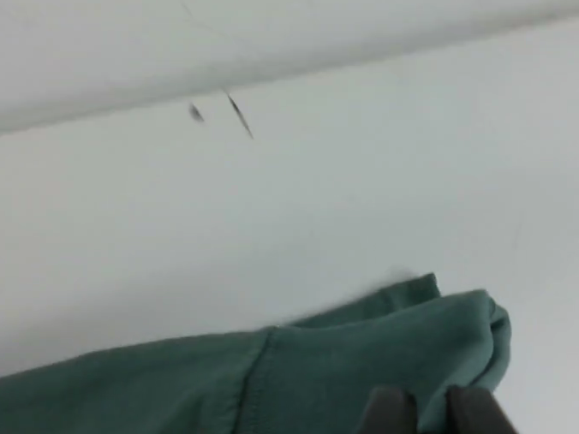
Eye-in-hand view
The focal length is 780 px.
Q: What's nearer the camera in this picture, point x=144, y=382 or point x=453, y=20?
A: Point x=144, y=382
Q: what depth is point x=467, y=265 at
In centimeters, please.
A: 26.4 cm
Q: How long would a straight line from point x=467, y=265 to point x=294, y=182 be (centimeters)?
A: 7.5 cm
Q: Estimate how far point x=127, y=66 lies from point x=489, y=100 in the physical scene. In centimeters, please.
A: 15.6 cm
